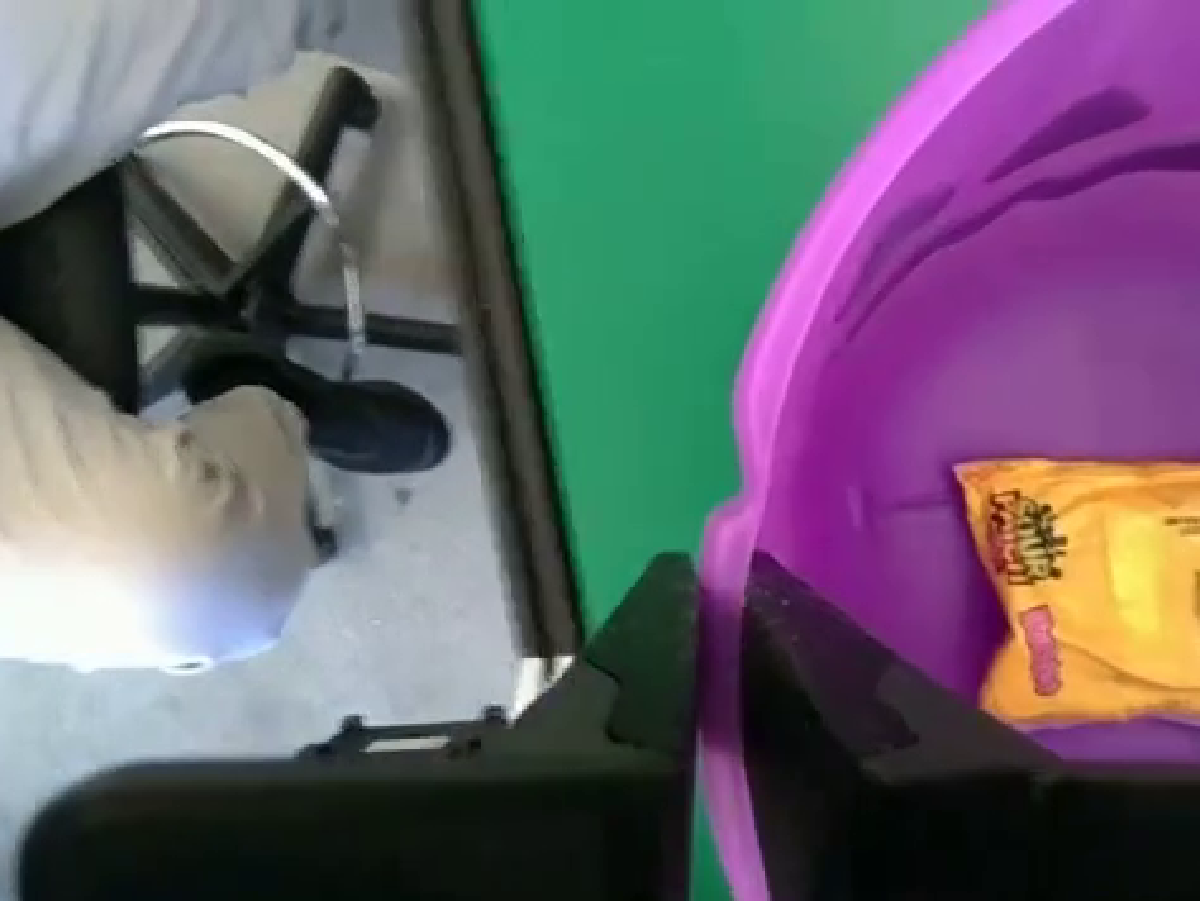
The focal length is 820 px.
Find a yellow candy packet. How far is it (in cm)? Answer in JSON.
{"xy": [1135, 568], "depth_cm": 16.1}
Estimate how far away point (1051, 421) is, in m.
0.17
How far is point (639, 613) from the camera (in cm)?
8.3
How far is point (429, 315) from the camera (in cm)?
103.6
